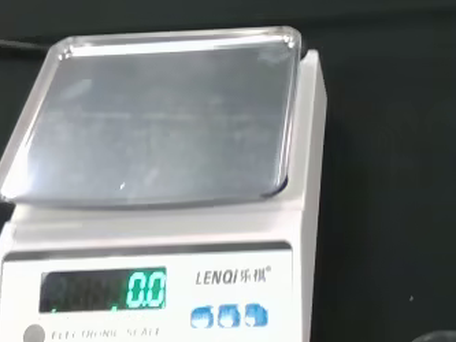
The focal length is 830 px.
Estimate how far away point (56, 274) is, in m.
0.51
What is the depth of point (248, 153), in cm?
52.1
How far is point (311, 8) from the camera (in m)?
0.73
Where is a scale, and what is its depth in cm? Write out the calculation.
Location: (158, 173)
Edge pixels: (4, 201), (318, 201)
Size in the image = 318 - 4 = 314 px
True size: about 19.1 cm
Depth = focal length * true size / size in the image = 830 * 19.1 / 314 = 50.5 cm
